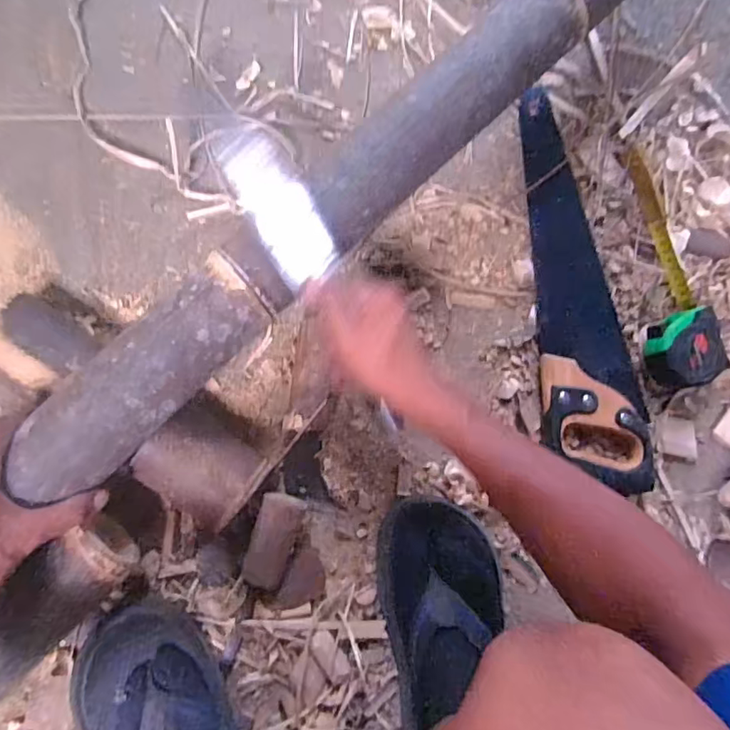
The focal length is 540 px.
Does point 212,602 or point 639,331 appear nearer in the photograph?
point 212,602

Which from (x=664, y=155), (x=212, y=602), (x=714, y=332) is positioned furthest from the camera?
(x=664, y=155)

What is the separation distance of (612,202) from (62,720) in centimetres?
77.2

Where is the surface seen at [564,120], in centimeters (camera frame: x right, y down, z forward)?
(23.5, -28.8, 63.5)

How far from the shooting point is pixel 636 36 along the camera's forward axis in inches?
25.59

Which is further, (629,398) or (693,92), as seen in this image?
(693,92)

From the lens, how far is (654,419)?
0.59 metres

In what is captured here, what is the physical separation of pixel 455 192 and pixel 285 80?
22.2 cm

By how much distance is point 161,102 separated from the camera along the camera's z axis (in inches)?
22.25

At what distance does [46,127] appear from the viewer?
542mm

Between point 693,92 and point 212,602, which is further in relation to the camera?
point 693,92

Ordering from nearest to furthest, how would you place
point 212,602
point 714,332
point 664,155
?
point 212,602 < point 714,332 < point 664,155

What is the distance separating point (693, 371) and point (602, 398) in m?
0.10

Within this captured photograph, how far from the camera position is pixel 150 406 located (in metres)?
0.43

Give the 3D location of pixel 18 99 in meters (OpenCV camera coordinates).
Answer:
(-0.349, -0.268, 0.546)

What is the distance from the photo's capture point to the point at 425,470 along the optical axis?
1.847 ft

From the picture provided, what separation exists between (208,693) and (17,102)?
600 millimetres

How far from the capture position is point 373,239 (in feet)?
1.91

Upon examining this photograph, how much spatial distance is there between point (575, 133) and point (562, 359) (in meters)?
0.27

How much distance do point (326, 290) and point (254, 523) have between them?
23.0 cm

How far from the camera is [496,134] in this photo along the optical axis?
62.3 centimetres

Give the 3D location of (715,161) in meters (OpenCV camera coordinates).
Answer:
(0.421, -0.244, 0.649)

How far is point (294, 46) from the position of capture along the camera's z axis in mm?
596
